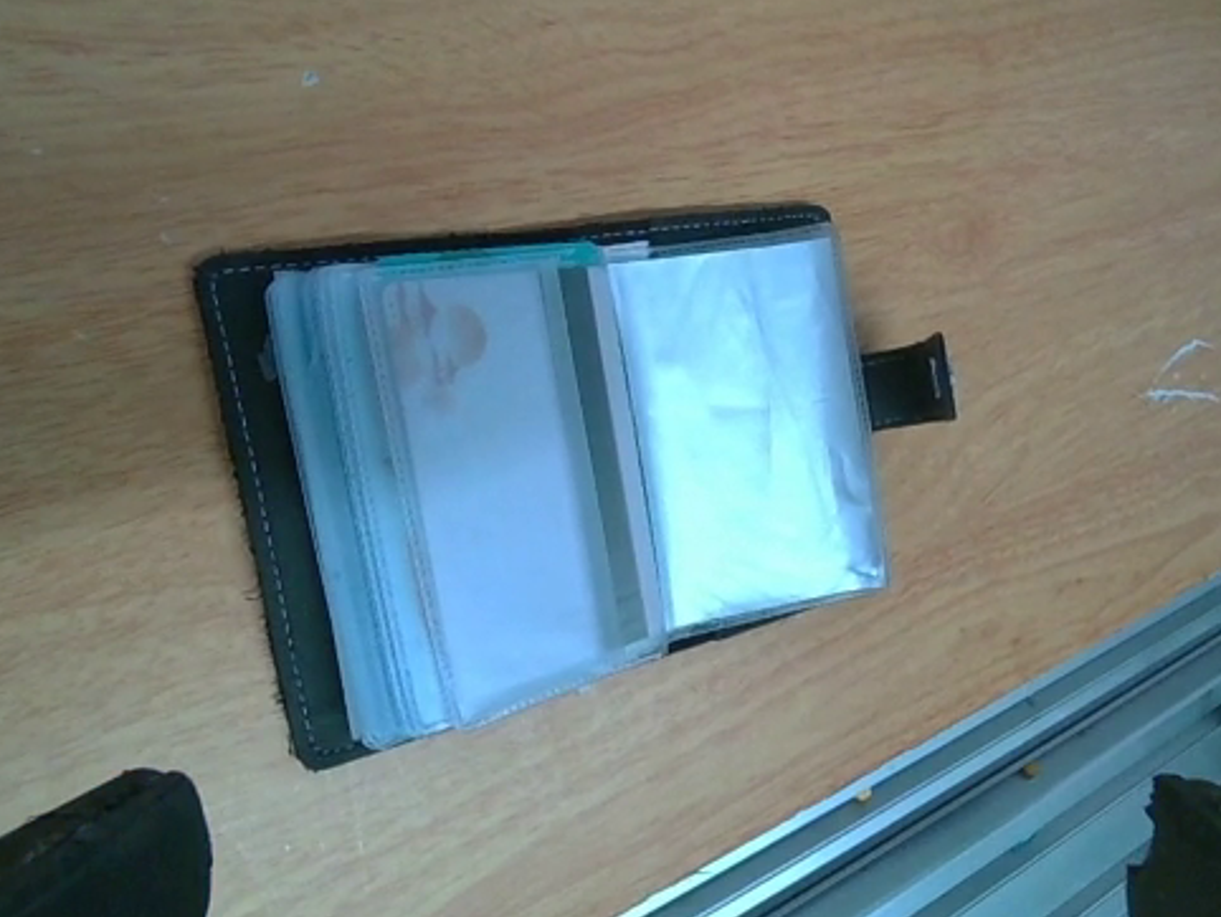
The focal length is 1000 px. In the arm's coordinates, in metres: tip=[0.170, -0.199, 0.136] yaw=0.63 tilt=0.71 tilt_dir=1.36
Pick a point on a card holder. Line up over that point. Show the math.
Card holder: at (231, 282)
Spot straight below the gripper: (346, 647)
Error right in the picture ≈ -0.020 m
Error up in the picture ≈ 0.071 m
Picture right, in the arm's axes = (cos(yaw), sin(yaw)) = (cos(0.63), sin(0.63)) = (0.808, 0.589)
Picture up, in the arm's axes = (-sin(yaw), cos(yaw)) = (-0.589, 0.808)
Move = error right × picture right + error up × picture up = -0.020 × (0.808, 0.589) + 0.071 × (-0.589, 0.808) = (-0.058, 0.046) m
Goal = tip + move = (0.170, -0.199) + (-0.058, 0.046) = (0.112, -0.153) m
Length of the move = √((-0.058)² + 0.046²) = 0.074 m
Lined up already (within 0.02 m)? 0.074 ≥ 0.02, so no
